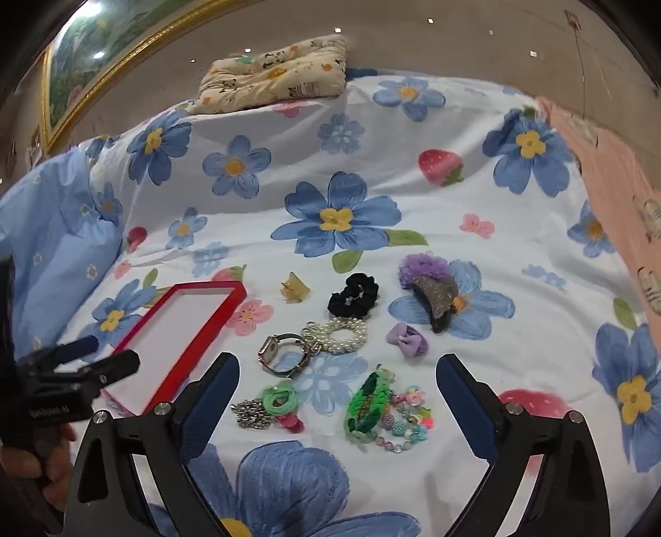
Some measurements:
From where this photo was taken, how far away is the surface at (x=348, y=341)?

Approximately 29.9 centimetres.

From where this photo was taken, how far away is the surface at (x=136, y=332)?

Approximately 38.3 centimetres.

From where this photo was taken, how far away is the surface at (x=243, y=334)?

Approximately 35.0 centimetres.

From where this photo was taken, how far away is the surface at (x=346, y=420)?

Approximately 21.2 centimetres.

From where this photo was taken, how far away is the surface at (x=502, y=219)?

Approximately 46.0 centimetres.

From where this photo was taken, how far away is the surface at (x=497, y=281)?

Approximately 34.3 centimetres.

